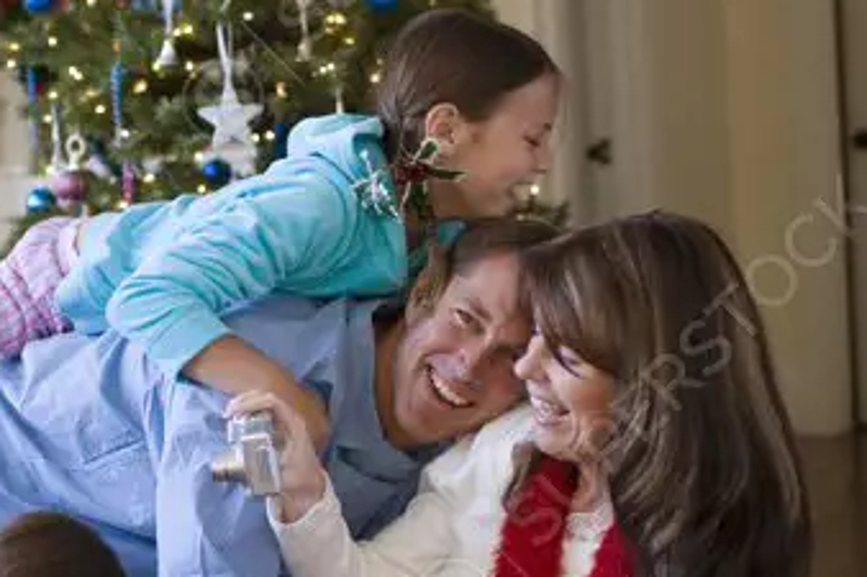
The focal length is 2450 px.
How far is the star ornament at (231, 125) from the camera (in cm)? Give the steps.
Edge pixels: (233, 86), (227, 168)
Actual size ≈ 13.6 cm
Apparent size = √((233 − 227)² + (168 − 86)²) = 82 px
Depth = focal length × actual size ÷ apparent size = 2450 × 13.6 ÷ 82 = 406.3 cm
